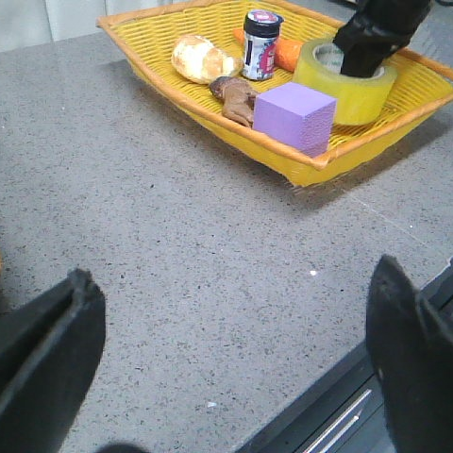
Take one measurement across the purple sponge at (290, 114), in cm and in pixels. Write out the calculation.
Physical size ≈ 8.3 cm
Edge pixels: (256, 100), (330, 130)
Size in pixels = √((330 - 256)² + (130 - 100)²) = 80 px
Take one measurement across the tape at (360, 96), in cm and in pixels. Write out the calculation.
Physical size ≈ 10.3 cm
Edge pixels: (297, 67), (383, 103)
Size in pixels = √((383 - 297)² + (103 - 67)²) = 93 px
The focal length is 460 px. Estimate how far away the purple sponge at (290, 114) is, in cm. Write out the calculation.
Distance = focal length × physical size / size in pixels = 460 × 8.3 / 80 = 47.7 cm
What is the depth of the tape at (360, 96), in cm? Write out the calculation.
Distance = focal length × physical size / size in pixels = 460 × 10.3 / 93 = 50.9 cm
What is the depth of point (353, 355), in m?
0.343
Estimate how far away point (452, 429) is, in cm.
7.6
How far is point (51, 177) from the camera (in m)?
0.461
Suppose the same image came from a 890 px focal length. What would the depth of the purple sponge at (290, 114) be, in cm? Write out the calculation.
Distance = focal length × physical size / size in pixels = 890 × 8.3 / 80 = 92.3 cm
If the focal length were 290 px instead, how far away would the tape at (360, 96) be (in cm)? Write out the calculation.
Distance = focal length × physical size / size in pixels = 290 × 10.3 / 93 = 32.1 cm
